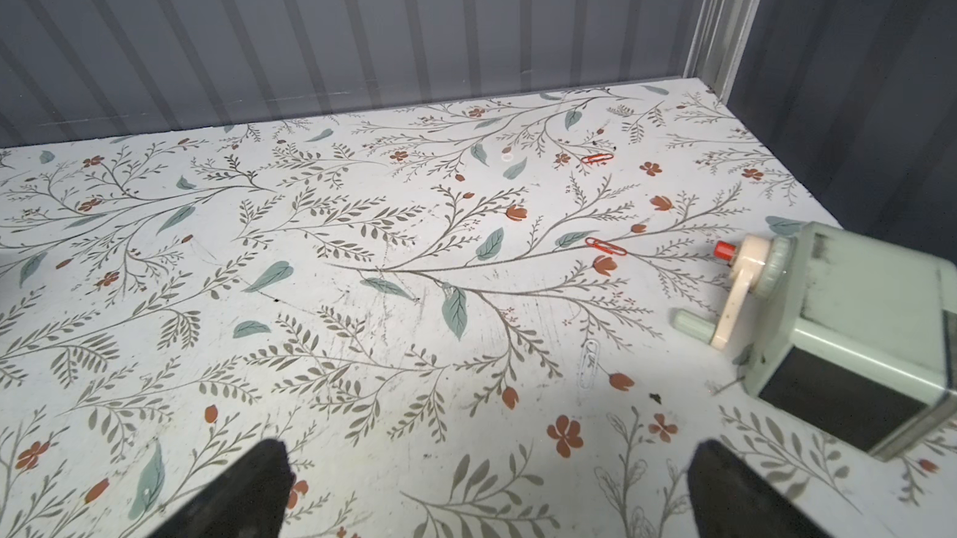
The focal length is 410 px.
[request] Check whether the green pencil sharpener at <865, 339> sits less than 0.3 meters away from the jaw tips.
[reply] yep
